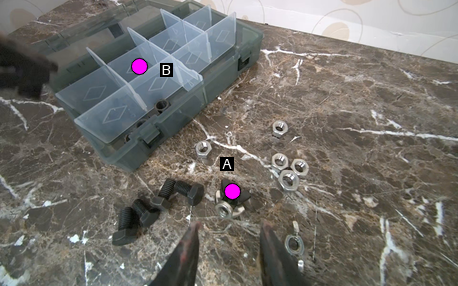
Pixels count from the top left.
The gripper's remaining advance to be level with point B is 23 centimetres.
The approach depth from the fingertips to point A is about 8 centimetres.
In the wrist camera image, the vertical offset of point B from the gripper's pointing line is 7 centimetres up.
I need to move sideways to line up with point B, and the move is 15 centimetres to the left.
